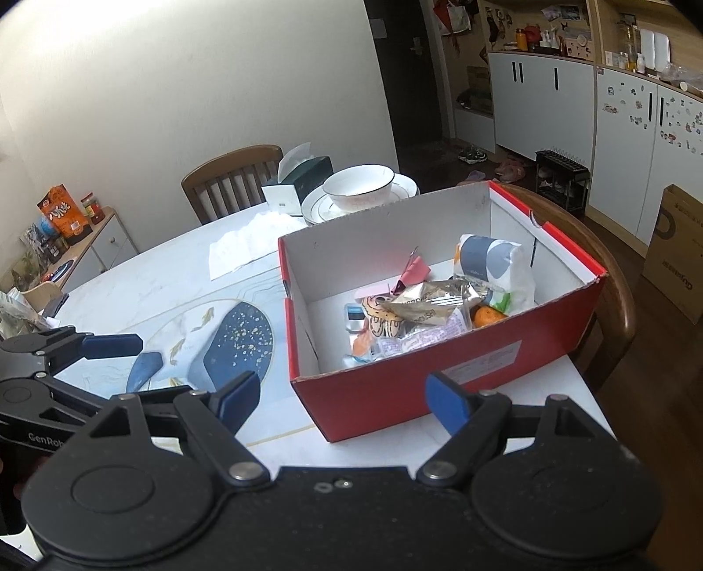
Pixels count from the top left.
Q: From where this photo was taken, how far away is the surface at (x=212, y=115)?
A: Approximately 1.09 m.
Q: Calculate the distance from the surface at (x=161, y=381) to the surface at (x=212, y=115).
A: Approximately 1.13 m.
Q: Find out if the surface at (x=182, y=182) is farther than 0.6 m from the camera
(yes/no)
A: Yes.
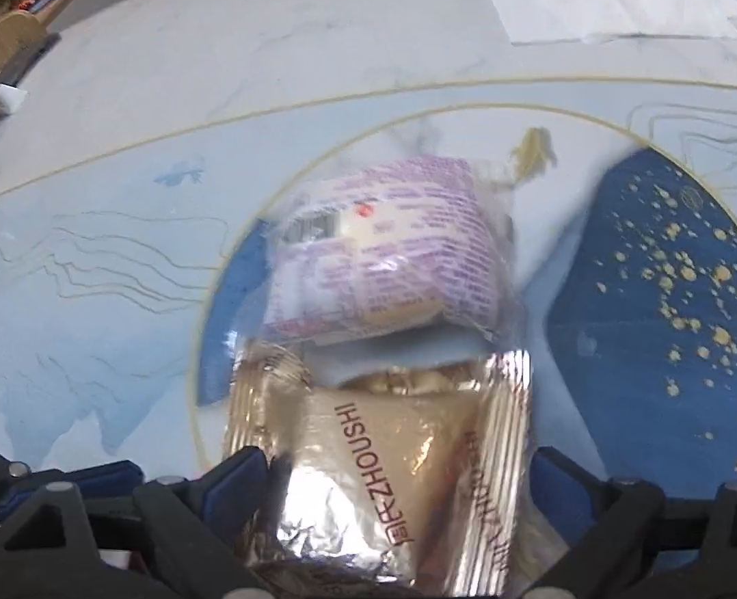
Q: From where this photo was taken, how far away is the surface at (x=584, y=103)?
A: Approximately 0.23 m.
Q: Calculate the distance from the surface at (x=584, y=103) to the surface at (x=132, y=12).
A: Approximately 0.50 m.
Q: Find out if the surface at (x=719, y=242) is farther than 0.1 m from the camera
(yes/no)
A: Yes.
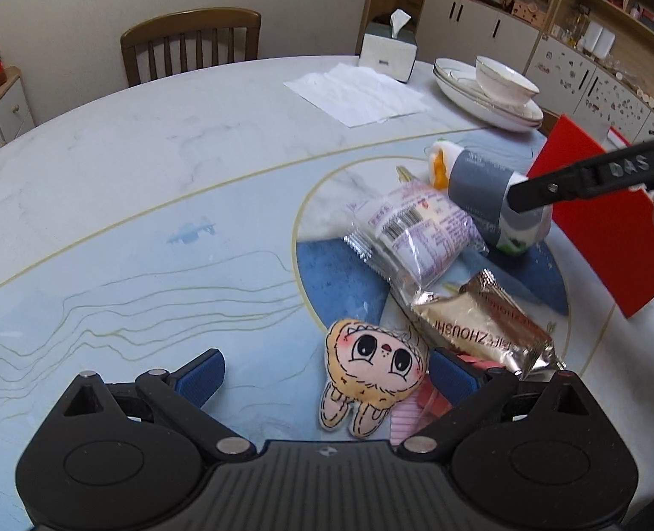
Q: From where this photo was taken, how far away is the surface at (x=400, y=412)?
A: Approximately 0.15 m.
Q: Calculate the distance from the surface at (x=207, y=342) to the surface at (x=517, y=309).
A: Approximately 0.19 m.
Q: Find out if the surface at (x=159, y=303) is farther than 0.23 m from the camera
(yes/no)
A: No.
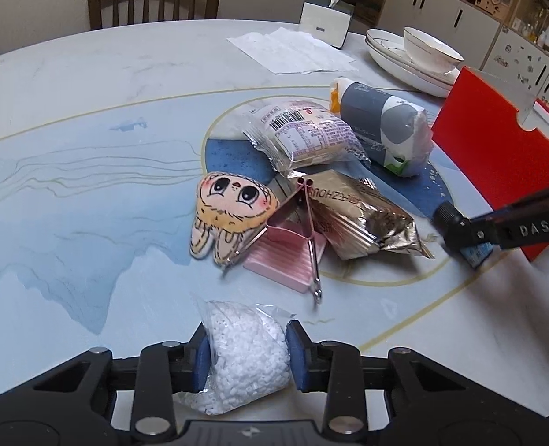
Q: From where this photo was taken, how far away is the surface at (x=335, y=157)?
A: Approximately 0.27 m.
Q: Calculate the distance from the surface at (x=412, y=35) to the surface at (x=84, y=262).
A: Approximately 0.54 m.
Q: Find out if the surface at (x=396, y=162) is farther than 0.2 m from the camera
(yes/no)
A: Yes.
